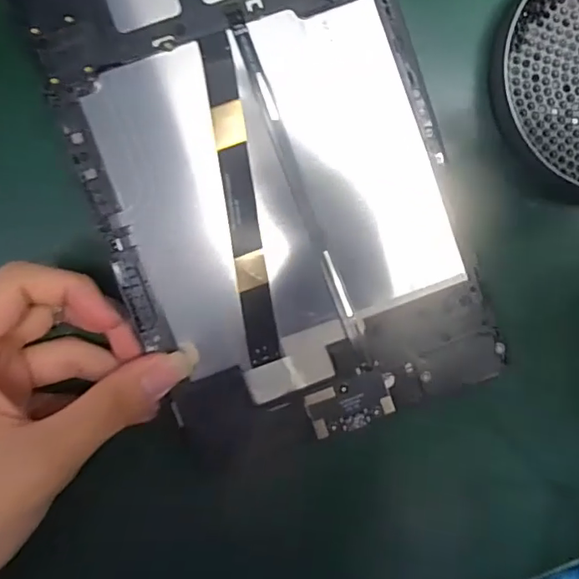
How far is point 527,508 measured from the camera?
288 mm

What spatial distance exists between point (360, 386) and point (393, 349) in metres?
0.022

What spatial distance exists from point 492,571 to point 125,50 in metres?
0.313

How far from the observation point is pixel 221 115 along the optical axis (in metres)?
0.225

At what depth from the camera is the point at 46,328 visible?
248 mm

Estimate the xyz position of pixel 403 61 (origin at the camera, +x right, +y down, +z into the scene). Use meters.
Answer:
(0.051, -0.101, 0.221)

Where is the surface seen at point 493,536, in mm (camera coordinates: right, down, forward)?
(109, 130, 291)

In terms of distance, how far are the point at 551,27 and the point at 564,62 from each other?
1.7cm

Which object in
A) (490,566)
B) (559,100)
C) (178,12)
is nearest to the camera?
(178,12)

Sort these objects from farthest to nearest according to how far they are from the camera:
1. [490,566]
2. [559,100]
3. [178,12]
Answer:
[490,566], [559,100], [178,12]

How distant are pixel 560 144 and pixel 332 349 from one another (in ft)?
0.484

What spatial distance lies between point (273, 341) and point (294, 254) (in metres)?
0.040

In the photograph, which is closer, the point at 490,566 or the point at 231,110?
the point at 231,110

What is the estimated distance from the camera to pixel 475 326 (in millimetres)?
239

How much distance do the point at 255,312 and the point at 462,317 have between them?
94 millimetres

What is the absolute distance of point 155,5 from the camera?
215 millimetres

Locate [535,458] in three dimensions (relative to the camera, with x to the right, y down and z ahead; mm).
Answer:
(132, 89, 286)

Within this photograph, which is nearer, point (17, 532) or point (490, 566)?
point (17, 532)

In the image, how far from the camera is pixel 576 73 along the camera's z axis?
0.236 m

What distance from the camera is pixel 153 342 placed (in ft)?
0.792

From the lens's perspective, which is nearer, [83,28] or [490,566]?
[83,28]

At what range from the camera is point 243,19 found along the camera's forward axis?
0.216 metres

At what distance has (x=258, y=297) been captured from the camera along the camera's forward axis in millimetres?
239
